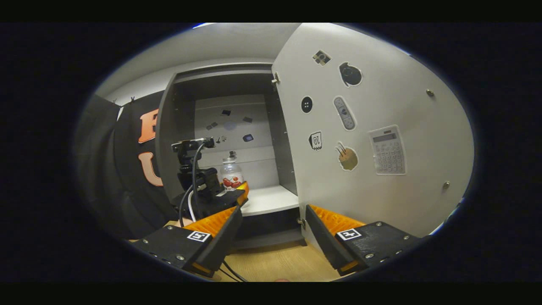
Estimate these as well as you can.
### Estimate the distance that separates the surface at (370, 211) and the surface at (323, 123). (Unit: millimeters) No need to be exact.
182

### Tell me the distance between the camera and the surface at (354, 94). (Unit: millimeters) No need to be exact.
137

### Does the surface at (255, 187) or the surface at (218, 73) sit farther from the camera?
surface at (255, 187)

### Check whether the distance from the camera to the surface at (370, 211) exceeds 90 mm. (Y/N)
Y

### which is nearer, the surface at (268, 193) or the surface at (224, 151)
surface at (268, 193)

